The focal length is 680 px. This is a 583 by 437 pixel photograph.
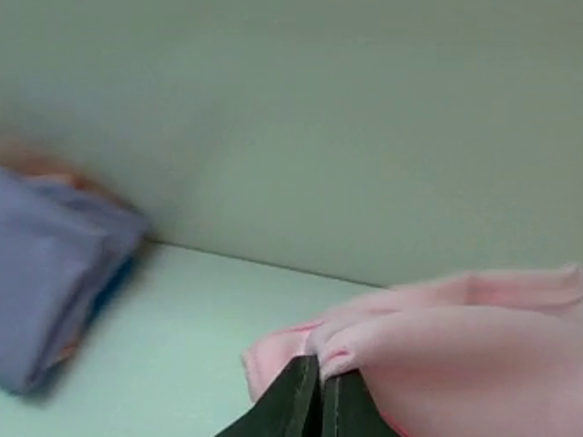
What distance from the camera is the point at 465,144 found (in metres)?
0.460

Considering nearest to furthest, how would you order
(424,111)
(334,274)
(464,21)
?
(464,21) < (424,111) < (334,274)

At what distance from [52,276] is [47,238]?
45 millimetres

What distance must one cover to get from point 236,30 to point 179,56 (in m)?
0.071

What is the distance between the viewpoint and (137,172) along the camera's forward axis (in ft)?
2.416

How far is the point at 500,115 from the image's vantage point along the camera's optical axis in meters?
0.422

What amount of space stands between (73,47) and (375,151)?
0.264 meters

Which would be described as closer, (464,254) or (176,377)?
(464,254)

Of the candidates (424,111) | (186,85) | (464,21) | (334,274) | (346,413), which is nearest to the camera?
(346,413)

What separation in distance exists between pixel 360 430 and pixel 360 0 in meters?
0.344

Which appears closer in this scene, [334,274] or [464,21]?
[464,21]

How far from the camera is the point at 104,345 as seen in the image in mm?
826

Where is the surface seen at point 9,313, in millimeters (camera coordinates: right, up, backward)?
(-322, -110, -800)

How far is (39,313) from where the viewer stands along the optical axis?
0.795 meters

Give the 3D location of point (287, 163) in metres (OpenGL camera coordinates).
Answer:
(-0.003, 0.045, -0.586)

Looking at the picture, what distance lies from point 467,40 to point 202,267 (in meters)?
0.522

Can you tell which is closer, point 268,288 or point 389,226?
point 389,226

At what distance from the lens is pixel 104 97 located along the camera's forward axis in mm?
632

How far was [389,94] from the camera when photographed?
17.90 inches

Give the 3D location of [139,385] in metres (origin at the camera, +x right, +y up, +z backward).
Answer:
(-0.171, -0.189, -0.767)

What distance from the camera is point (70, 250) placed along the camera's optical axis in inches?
31.82

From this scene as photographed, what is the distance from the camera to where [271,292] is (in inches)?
30.43

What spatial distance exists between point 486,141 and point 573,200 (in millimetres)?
75
